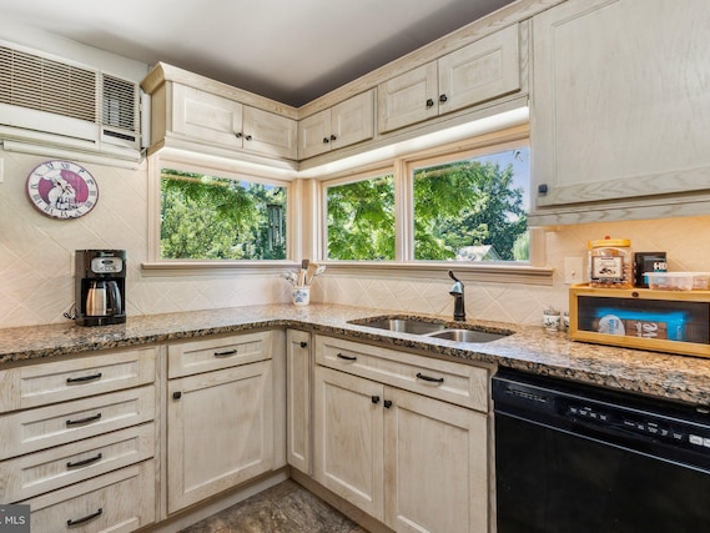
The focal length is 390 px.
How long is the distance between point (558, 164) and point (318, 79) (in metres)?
1.60

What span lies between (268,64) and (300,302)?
1.48m

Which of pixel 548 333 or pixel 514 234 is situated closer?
pixel 548 333

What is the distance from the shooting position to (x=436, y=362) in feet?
4.87

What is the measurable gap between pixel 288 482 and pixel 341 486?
0.50 meters

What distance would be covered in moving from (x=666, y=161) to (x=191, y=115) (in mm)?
2092

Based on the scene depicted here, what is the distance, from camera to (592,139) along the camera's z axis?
55.3 inches

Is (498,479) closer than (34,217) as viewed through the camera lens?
Yes

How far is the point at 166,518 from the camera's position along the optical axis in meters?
1.71

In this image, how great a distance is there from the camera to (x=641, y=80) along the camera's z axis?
1306mm

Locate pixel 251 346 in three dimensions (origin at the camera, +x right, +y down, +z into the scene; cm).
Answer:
(-53, 41, 200)

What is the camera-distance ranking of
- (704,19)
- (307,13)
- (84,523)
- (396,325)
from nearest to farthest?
(704,19) → (84,523) → (307,13) → (396,325)

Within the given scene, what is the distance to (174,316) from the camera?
2.20 m

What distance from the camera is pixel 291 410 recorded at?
82.7 inches

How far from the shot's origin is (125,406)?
1597 mm

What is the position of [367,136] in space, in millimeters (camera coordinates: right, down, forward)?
(66, -707, 2144)

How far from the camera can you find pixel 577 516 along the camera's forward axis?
113 centimetres

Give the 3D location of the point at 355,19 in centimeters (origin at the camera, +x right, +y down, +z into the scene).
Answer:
(0, -118, 187)

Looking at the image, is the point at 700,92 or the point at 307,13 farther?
the point at 307,13

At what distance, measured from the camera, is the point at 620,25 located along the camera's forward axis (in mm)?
1346

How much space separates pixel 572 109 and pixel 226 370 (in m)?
1.84

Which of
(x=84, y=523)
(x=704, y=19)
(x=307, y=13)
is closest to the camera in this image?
(x=704, y=19)

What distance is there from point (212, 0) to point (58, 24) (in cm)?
83
